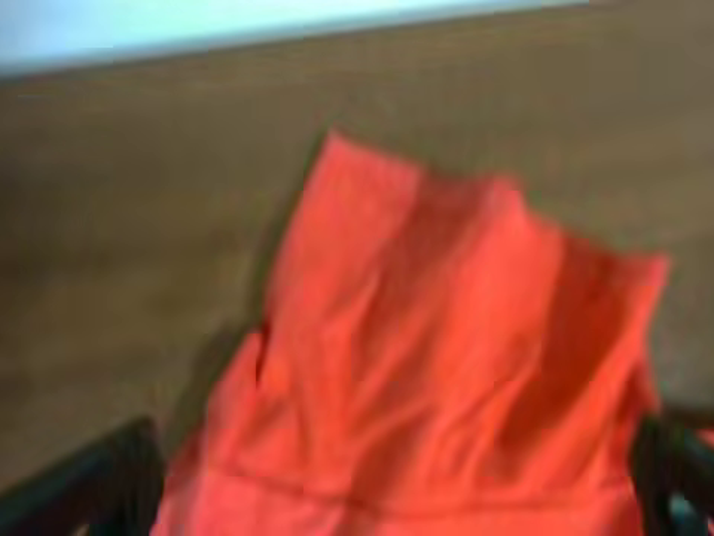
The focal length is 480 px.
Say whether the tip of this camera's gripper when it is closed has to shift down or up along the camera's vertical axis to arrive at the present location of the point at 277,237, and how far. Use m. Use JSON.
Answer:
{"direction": "up", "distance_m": 0.049}

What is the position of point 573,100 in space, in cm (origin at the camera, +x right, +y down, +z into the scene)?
(12.1, -9.4, 25.9)

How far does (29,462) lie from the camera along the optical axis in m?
0.22

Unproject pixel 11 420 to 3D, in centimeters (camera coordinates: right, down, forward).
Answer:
(-15.1, 6.7, 22.5)

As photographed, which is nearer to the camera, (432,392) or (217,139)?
(432,392)

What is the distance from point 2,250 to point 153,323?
3.29 inches

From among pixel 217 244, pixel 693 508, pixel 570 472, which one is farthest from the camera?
pixel 217 244

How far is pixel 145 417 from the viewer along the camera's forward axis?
22.2 cm

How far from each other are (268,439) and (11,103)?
0.722 ft

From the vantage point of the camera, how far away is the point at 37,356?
232 millimetres

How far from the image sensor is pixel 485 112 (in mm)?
258

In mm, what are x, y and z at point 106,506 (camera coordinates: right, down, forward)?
(-40, 39, 82)

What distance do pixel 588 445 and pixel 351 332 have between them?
4.76 inches

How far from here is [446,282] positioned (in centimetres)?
23.4

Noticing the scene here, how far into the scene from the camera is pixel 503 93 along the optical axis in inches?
10.28

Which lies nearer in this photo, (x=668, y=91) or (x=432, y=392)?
(x=432, y=392)

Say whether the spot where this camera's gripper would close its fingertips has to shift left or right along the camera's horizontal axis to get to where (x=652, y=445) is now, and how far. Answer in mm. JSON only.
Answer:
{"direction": "right", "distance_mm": 46}

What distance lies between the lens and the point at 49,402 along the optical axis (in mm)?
226

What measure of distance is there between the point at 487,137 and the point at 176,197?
164 mm

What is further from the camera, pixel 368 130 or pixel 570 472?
pixel 368 130

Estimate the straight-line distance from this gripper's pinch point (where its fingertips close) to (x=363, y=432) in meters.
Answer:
0.13

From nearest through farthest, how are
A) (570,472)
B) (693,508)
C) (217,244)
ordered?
(693,508) → (570,472) → (217,244)

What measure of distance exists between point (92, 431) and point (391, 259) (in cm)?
15.4

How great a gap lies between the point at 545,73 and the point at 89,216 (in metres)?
0.25

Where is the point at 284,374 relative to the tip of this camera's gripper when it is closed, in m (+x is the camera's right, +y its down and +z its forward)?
(-0.040, 0.015, 0.131)

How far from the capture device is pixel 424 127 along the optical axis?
0.26 meters

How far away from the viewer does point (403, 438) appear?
21.6cm
